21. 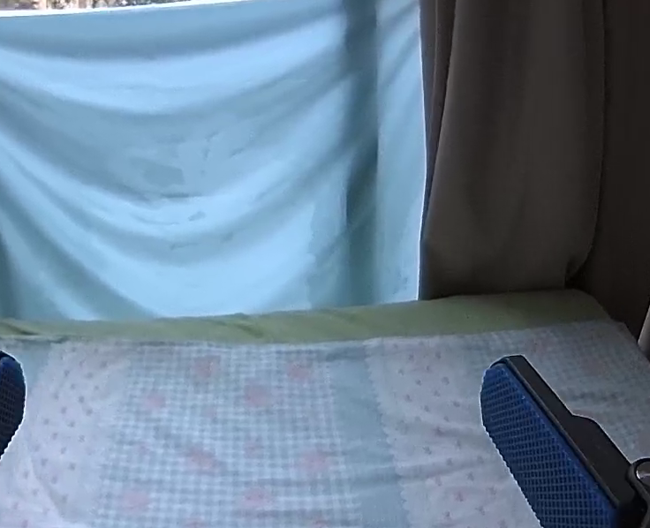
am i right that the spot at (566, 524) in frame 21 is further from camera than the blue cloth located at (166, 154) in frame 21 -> no
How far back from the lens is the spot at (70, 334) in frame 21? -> about 1.017 m
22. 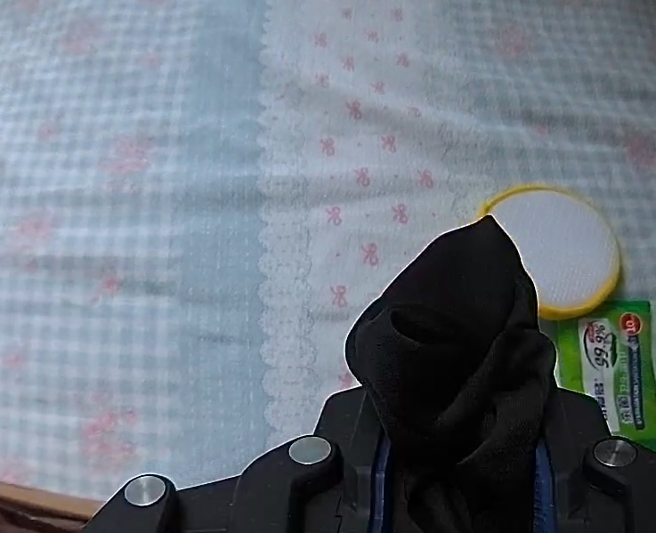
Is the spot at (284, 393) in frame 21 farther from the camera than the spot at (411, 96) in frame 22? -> yes
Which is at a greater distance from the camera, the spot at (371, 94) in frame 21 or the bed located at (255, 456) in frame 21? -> the spot at (371, 94) in frame 21
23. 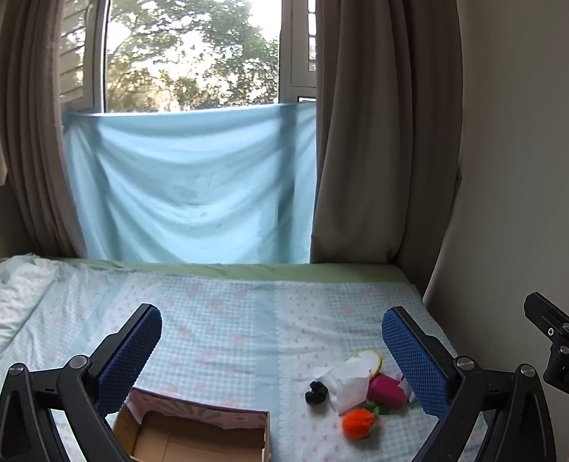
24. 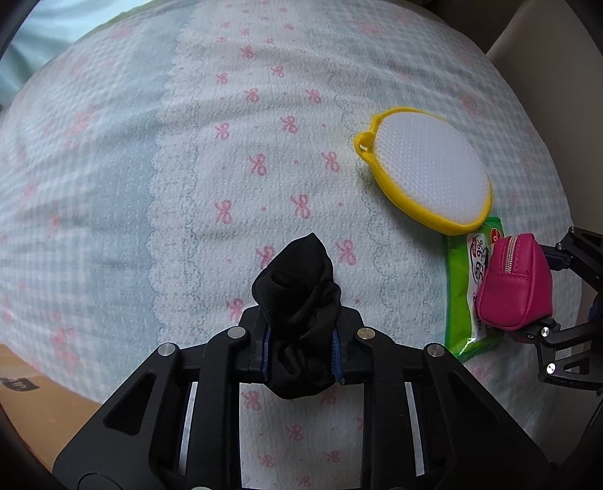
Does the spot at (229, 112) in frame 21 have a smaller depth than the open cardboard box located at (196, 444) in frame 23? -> no
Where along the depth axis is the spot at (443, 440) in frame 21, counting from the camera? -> about 0.809 m
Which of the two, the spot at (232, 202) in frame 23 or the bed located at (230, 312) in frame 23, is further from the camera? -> the spot at (232, 202) in frame 23
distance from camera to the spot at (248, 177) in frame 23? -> about 1.135 m
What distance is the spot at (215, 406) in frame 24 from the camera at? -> about 0.045 m
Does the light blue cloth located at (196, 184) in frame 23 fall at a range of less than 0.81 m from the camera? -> no
